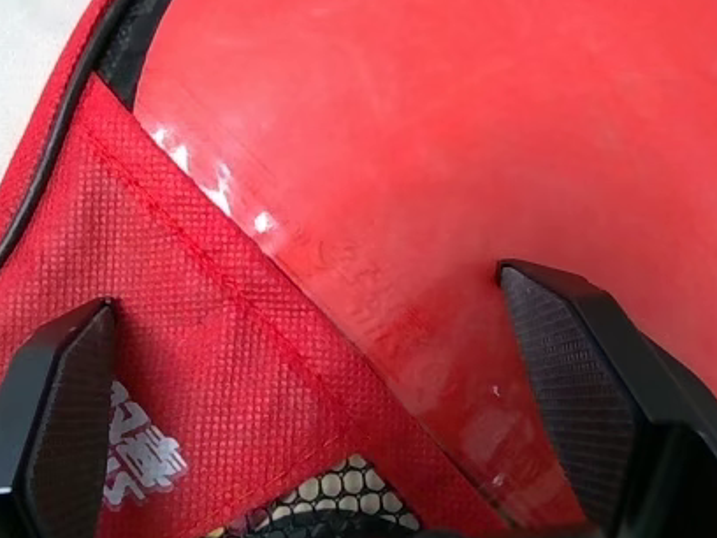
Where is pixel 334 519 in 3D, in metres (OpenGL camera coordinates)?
(-0.005, -0.047, -0.130)

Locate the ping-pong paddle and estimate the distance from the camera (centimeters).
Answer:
(510, 87), 14.4 centimeters

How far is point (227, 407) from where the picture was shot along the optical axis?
0.129 meters

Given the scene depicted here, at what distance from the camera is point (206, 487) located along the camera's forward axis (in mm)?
127

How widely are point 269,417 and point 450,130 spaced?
0.221ft

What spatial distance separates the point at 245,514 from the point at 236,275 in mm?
45

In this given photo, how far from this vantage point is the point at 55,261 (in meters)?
0.129

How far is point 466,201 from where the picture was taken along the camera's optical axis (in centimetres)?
14.1

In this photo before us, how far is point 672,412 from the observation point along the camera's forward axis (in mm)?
85

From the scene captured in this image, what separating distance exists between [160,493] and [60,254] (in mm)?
49

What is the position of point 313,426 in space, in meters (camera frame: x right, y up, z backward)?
(-0.009, -0.030, -0.132)

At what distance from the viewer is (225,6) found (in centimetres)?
14.2

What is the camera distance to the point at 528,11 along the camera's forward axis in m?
0.146

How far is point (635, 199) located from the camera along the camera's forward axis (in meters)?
0.144

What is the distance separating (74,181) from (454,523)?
0.324 feet
